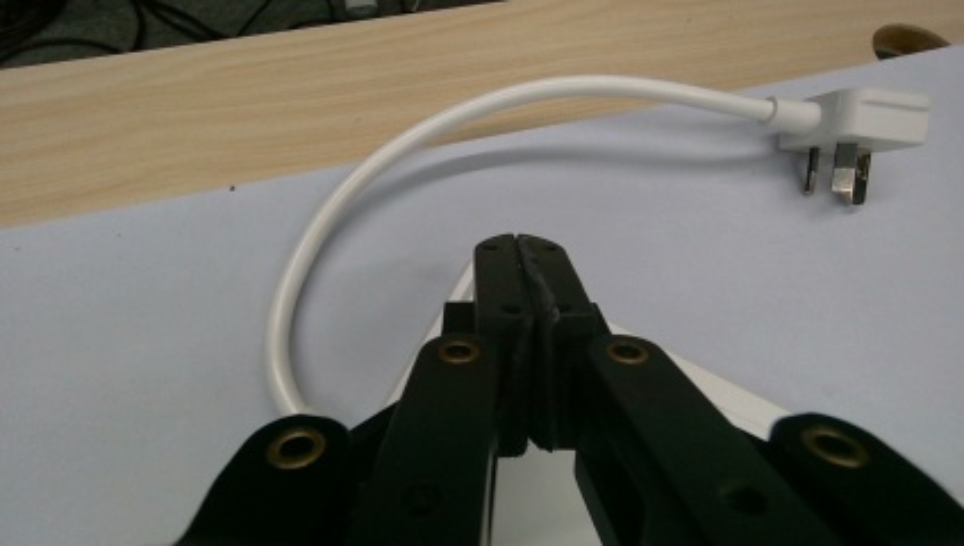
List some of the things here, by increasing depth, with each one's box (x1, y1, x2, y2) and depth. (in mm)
- white power strip: [387, 264, 789, 439]; 127 mm
- white power plug: [780, 89, 930, 205]; 165 mm
- black cable: [130, 0, 148, 52]; 1060 mm

